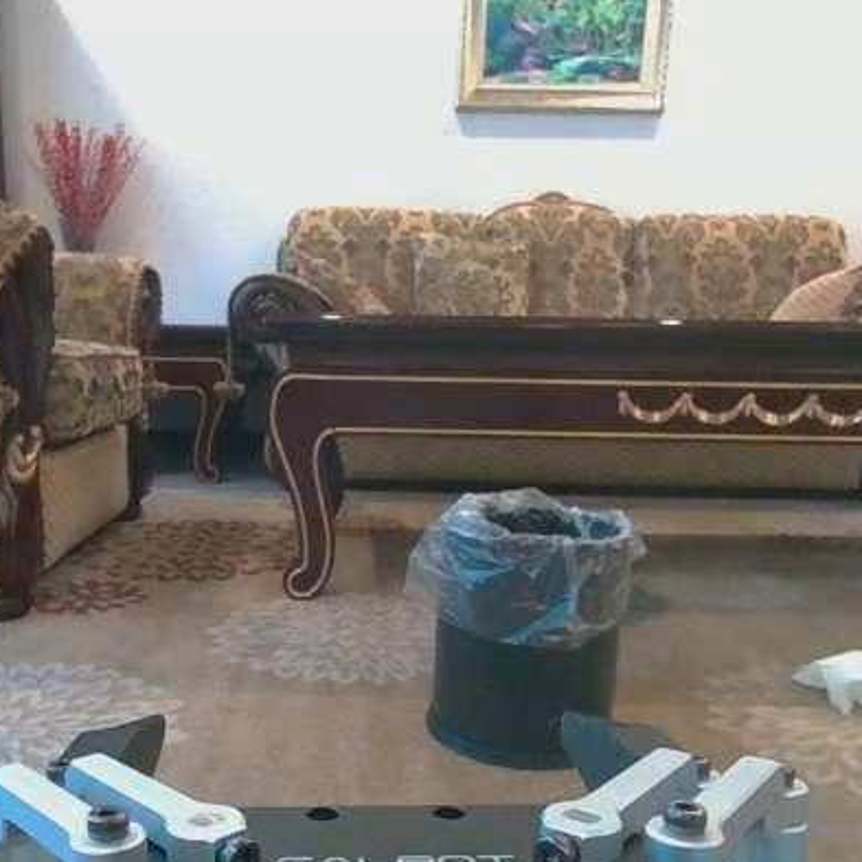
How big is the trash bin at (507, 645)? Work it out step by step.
Real span ≈ 34.2 cm
Edge pixels: (484, 759), (540, 493)
Span in pixels = sqrt((540 - 484)^2 + (759 - 493)^2) = 272 px
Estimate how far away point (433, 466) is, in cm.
270.7
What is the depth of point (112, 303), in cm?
208.7
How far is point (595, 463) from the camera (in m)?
2.69
